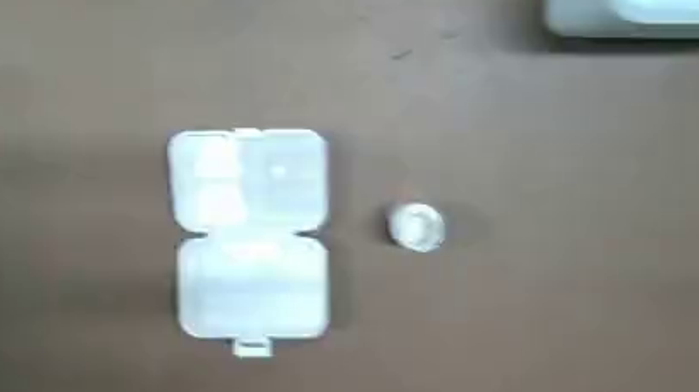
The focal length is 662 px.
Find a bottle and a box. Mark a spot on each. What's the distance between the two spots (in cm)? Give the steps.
Bottle: at (415, 226), depth: about 46.8 cm
Box: at (250, 238), depth: about 49.0 cm
Difference in the image plane: about 11.8 cm
Depth difference = 49.0 - 46.8 = 2.2 cm
Straight-line distance = sqrt(difference in the image plane^2 + depth difference^2) = sqrt(11.8^2 + 2.2^2) = 12.0 cm
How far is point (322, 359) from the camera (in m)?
0.527
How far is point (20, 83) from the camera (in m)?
0.482
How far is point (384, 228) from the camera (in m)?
0.499
